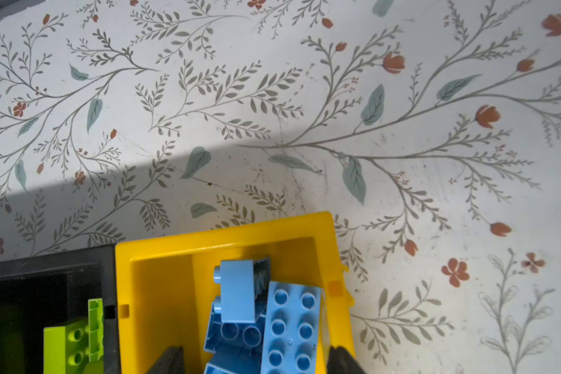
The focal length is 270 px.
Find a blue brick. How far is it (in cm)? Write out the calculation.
Location: (293, 300)
Edge pixels: (263, 341), (316, 346)
Span in pixels = sqrt((316 - 263)^2 + (346 - 341)^2) = 53 px
Actual span ≈ 3.1 cm
Depth = focal length * actual span / span in pixels = 270 * 3.1 / 53 = 15.8 cm
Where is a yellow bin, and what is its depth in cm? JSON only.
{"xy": [168, 290], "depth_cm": 18.2}
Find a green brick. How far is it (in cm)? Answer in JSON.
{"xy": [65, 339], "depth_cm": 20.3}
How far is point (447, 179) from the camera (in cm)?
19.7
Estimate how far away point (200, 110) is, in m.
0.243
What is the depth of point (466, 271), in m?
0.188
